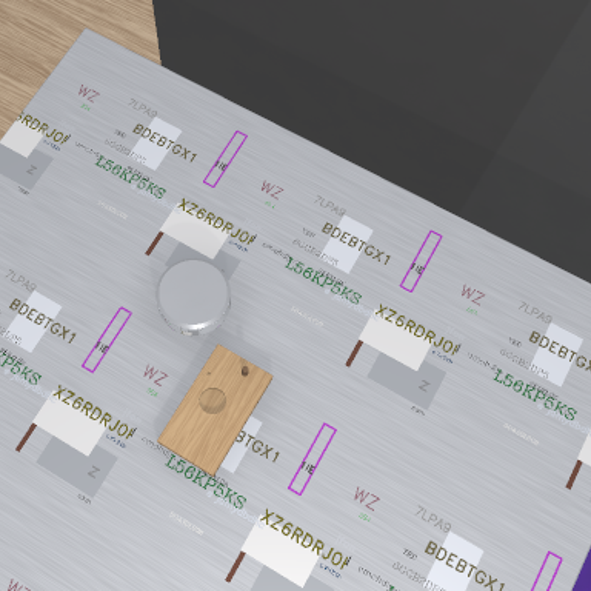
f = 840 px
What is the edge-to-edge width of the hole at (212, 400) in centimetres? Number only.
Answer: 3.0
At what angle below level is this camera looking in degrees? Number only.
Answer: 71
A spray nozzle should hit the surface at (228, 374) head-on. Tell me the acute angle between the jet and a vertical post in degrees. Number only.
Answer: 0
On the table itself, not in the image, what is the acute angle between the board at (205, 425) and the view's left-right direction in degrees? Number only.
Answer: 60
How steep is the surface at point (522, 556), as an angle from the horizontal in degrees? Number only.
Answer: 0
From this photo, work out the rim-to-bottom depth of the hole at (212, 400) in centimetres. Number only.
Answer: 0.7
